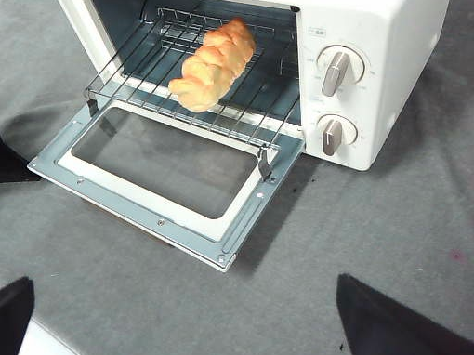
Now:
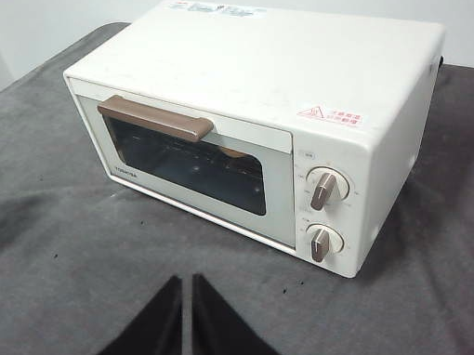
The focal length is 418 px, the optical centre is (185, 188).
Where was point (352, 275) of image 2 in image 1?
[366, 168]
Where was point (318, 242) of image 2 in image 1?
[330, 133]
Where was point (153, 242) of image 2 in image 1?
[158, 151]
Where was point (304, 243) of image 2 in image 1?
[315, 137]
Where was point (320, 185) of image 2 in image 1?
[332, 66]
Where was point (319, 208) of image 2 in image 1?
[331, 94]
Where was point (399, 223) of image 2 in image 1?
[417, 111]
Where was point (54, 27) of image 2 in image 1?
out of view
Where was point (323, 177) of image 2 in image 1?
[336, 58]
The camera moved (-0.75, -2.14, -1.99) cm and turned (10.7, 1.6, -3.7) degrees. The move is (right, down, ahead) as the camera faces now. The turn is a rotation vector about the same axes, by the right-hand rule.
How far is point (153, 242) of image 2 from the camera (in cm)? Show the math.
Same point in image 1: (158, 151)
Lens distortion: small
Corrected for the turn = (158, 151) rotated by (-10.7, -1.6, 3.7) degrees = (146, 227)
Disparity in y = 227 - 242 = -15 px
Pixels from centre = 227 - 188 = 39 px
Depth = (focal length * move down - pixels from centre * move ahead) / disparity = (418 * (-2.14) - 39 * (-1.99)) / (-15) = (-894.52 - (-77.61)) / (-15) = -816.91 / (-15) = 54.5 cm
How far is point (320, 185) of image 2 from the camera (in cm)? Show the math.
Same point in image 1: (332, 66)
Lens distortion: small
Corrected for the turn = (332, 66) rotated by (-10.7, -1.6, 3.7) degrees = (319, 157)
Disparity in y = 157 - 185 = -28 px
Pixels from centre = 157 - 188 = -31 px
Depth = (focal length * move down - pixels from centre * move ahead) / disparity = (418 * (-2.14) - (-31) * (-1.99)) / (-28) = (-894.52 - 61.69) / (-28) = -956.21 / (-28) = 34.2 cm
